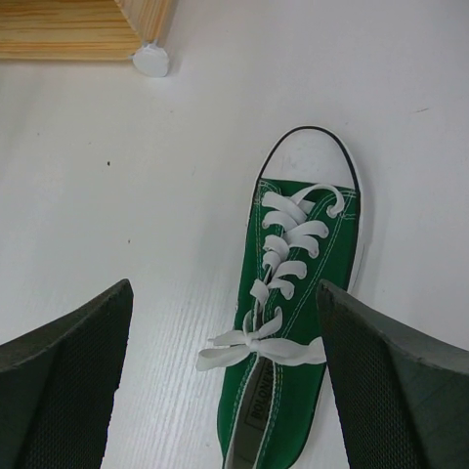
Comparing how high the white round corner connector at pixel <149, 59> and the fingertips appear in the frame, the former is higher.
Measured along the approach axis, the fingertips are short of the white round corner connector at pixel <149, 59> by 11.9 inches.
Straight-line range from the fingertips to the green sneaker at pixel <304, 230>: 5.0 inches.
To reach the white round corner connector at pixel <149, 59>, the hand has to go left.
